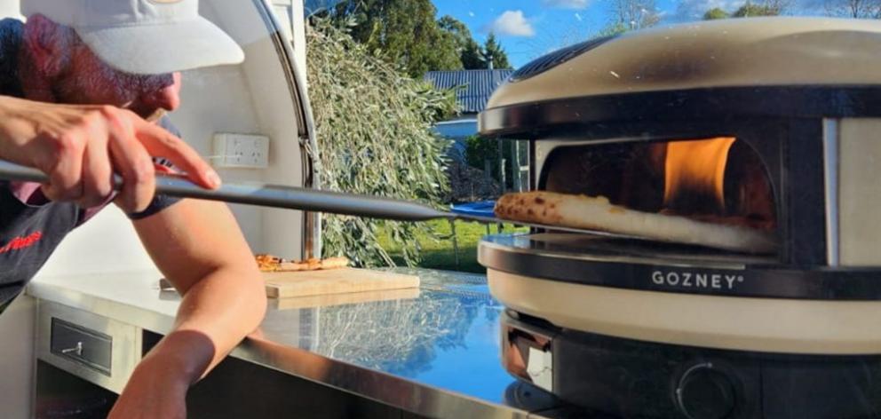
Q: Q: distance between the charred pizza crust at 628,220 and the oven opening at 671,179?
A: Approx. 0.09 meters.
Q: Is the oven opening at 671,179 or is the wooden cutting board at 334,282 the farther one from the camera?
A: The wooden cutting board.
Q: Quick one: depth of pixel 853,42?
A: Approx. 1.27 meters.
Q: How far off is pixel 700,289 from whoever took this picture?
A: Approx. 1.27 meters.
